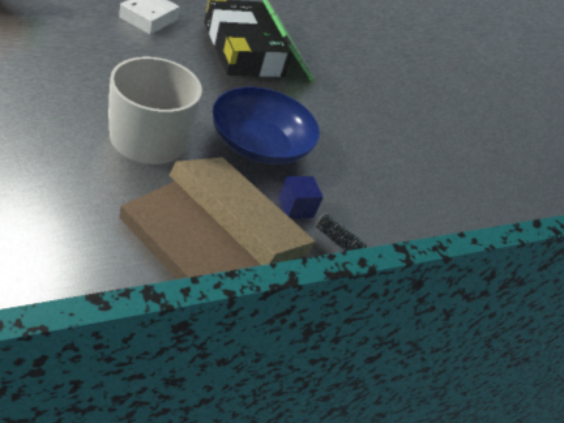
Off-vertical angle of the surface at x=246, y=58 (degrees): 2 deg
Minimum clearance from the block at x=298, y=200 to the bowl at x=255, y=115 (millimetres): 28 mm
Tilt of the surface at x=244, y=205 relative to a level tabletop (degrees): 20 deg
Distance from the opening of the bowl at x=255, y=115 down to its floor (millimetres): 29 mm
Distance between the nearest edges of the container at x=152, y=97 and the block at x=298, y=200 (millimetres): 114 mm
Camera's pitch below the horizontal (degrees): 43 deg
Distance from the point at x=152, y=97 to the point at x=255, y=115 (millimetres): 129 mm
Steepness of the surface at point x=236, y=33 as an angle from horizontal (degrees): 0 deg
